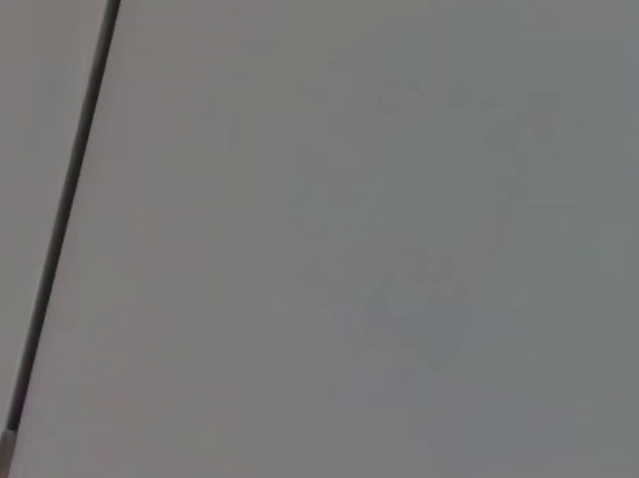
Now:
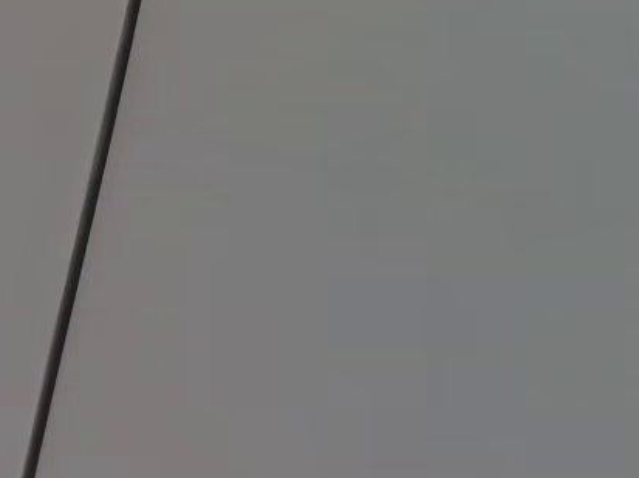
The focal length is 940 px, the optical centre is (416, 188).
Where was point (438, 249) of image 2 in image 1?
[441, 149]
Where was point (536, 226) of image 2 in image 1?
[540, 130]
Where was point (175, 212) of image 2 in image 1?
[178, 102]
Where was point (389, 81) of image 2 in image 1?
out of view
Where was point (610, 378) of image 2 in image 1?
[607, 282]
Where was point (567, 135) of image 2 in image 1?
[575, 39]
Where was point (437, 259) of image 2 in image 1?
[439, 159]
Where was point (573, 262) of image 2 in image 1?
[576, 167]
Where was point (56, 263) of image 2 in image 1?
[58, 148]
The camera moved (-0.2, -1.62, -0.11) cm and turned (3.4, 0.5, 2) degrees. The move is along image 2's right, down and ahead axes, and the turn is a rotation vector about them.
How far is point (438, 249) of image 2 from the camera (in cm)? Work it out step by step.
In image 1: (441, 149)
Lens distortion: small
With the camera's turn undone = (441, 149) rotated by (-3.4, -0.5, -2) degrees = (432, 204)
Disparity in y = 204 - 249 = -45 px
Pixels from centre = 204 - 188 = 16 px
Depth = (focal length × move down - pixels from centre × move ahead) / disparity = (940 × (-1.62) - 16 × (-0.11)) / (-45) = (-1522.8 - (-1.76)) / (-45) = -1521.04 / (-45) = 33.8 cm
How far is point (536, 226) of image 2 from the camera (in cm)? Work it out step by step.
In image 1: (540, 130)
Lens distortion: small
With the camera's turn undone = (540, 130) rotated by (-3.4, -0.5, -2) degrees = (530, 182)
Disparity in y = 182 - 226 = -44 px
Pixels from centre = 182 - 188 = -6 px
Depth = (focal length × move down - pixels from centre × move ahead) / disparity = (940 × (-1.62) - (-6) × (-0.11)) / (-44) = (-1522.8 - 0.66) / (-44) = -1523.46 / (-44) = 34.6 cm
